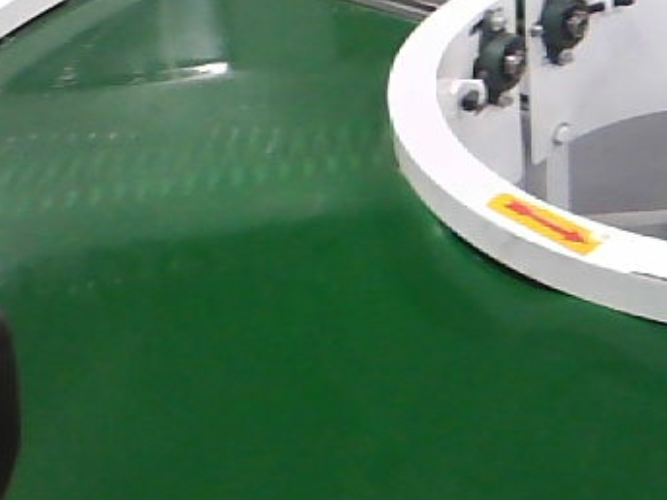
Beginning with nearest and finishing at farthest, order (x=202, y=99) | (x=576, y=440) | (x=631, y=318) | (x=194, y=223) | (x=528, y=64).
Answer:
(x=576, y=440)
(x=631, y=318)
(x=194, y=223)
(x=202, y=99)
(x=528, y=64)

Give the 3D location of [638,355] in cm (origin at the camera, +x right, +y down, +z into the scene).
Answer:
(17.9, 6.1, 57.2)

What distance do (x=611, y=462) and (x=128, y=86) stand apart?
61.7 cm

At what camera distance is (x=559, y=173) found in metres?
1.108

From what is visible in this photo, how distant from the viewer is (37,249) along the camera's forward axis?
2.452ft

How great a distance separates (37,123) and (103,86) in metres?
0.079

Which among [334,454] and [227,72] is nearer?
[334,454]

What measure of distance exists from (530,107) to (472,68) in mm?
151

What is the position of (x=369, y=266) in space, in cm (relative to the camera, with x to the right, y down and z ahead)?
(2.4, 1.1, 67.2)

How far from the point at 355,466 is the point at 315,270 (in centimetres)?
17.1

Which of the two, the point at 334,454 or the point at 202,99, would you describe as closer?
the point at 334,454

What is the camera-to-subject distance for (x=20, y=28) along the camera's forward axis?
1.101 meters

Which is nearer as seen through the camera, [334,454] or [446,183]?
[334,454]

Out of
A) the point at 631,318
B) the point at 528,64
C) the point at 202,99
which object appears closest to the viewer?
the point at 631,318

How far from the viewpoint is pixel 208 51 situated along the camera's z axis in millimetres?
986

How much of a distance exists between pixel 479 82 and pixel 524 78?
10.3 centimetres

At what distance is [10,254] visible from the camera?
745 millimetres

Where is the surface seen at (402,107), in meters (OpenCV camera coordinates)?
(0.054, -0.113, 0.756)

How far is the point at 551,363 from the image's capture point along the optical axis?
1.893 feet

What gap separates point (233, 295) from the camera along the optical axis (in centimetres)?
67.0

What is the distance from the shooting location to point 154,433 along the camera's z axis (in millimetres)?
583

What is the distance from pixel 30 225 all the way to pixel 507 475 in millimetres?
438

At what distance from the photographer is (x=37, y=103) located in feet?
3.095
